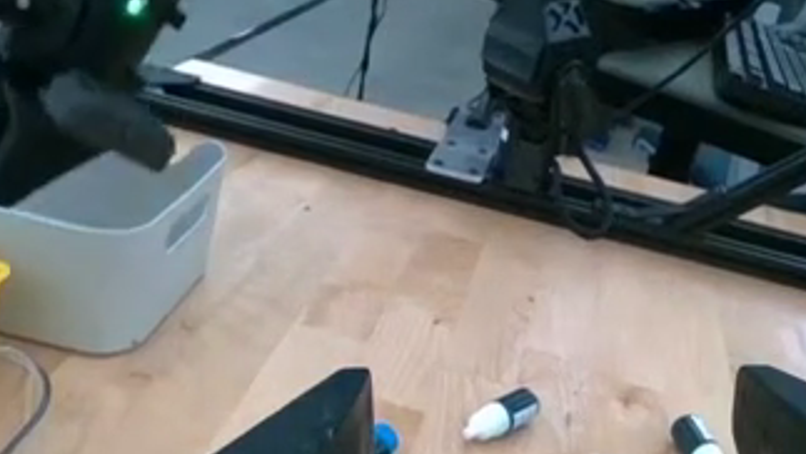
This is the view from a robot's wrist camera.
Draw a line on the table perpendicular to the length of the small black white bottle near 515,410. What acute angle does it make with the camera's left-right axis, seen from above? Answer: 49°.
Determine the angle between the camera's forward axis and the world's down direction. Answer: 62°.
